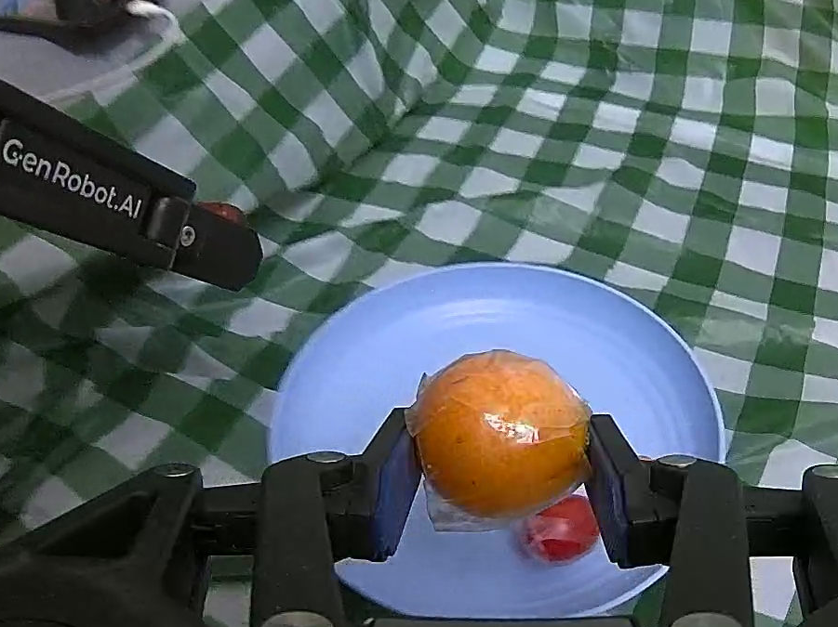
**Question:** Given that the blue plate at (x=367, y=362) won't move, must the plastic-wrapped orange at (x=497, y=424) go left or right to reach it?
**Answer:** left

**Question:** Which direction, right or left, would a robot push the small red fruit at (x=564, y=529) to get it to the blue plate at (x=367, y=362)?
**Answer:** left

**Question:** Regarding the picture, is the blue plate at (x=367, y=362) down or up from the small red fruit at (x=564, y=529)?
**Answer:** up

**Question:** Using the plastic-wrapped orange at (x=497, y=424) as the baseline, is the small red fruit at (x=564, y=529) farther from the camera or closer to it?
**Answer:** farther

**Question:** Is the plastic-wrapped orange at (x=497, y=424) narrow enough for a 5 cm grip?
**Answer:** yes

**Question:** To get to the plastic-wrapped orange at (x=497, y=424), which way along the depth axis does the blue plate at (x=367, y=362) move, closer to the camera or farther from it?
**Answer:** closer

